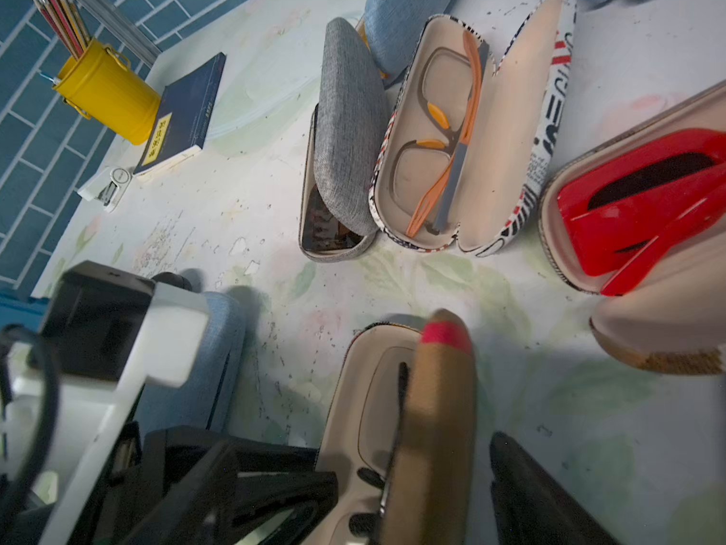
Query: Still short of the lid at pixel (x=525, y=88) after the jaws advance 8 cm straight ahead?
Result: Yes.
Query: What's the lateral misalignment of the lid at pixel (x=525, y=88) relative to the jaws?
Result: Right 9 cm.
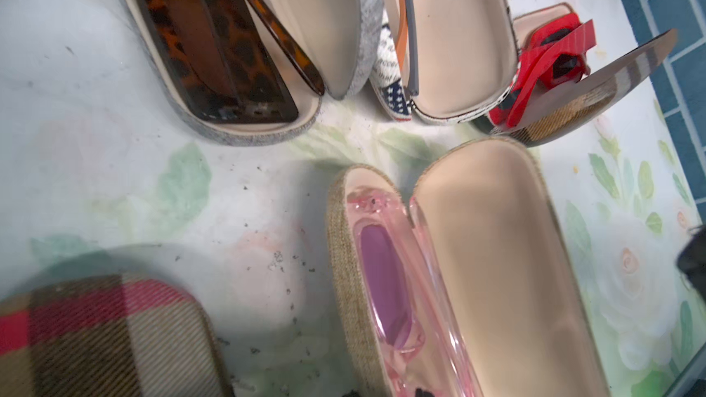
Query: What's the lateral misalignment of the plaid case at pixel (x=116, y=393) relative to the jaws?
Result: Left 7 cm.
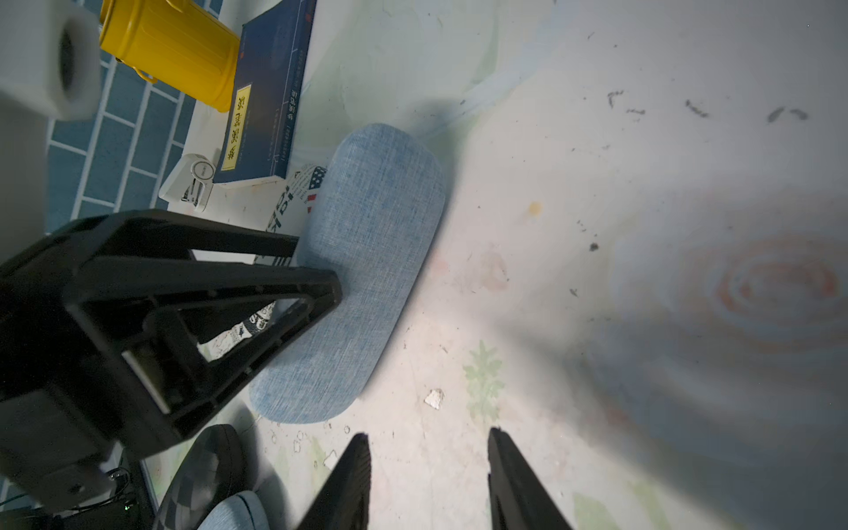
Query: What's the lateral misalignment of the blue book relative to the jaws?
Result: Left 17 cm.
